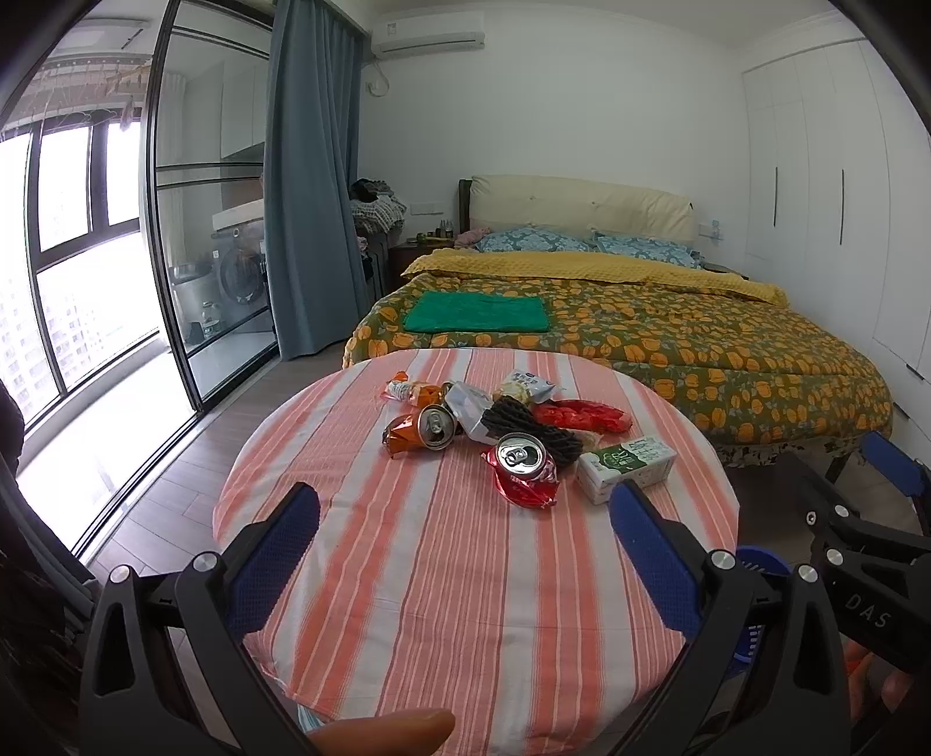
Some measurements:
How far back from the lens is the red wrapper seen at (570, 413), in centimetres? 46.7 centimetres
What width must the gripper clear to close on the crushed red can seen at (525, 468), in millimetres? 66 millimetres
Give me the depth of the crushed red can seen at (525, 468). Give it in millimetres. 353 millimetres
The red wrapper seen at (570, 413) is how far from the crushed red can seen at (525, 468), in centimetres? 14.8 centimetres
